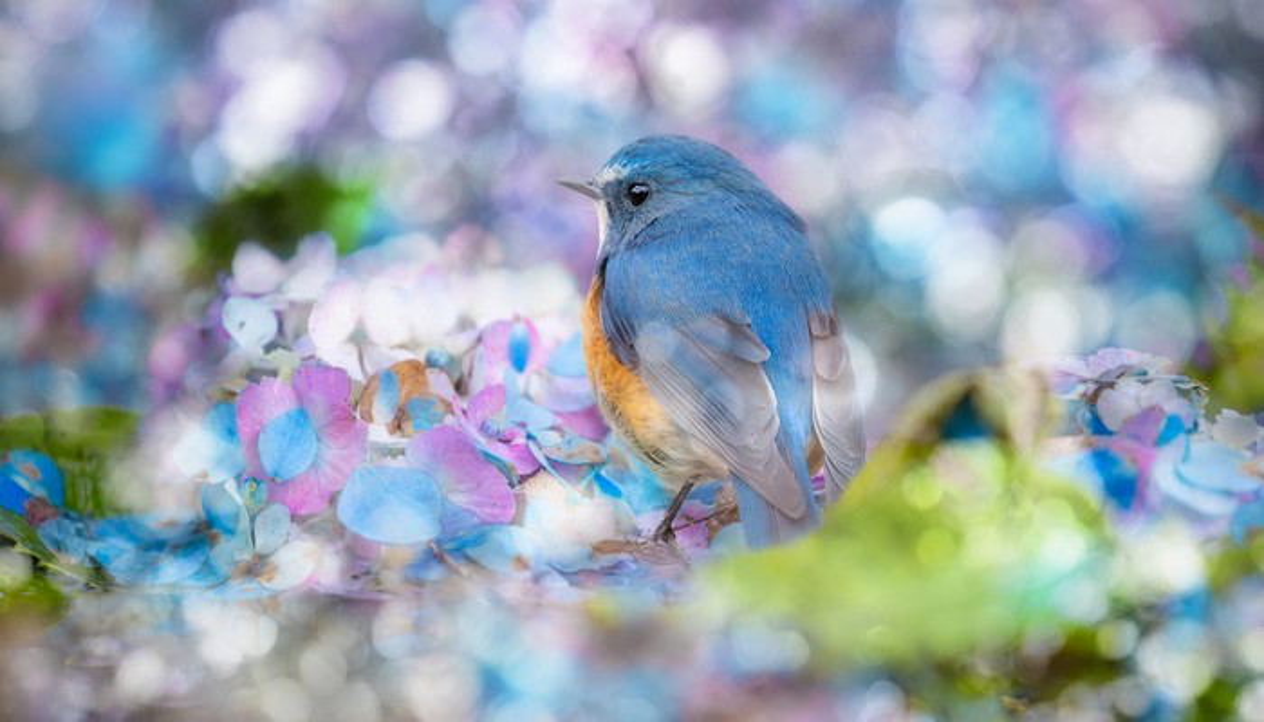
Before I do anything, I need to know how wide the bird at (717, 338) is. Give it in m. No need to be exact. Answer: ~0.07 m
Which one is less deep in the scene, the blurred green leaf at (934, 538) or the bird at (717, 338)? Answer: the blurred green leaf
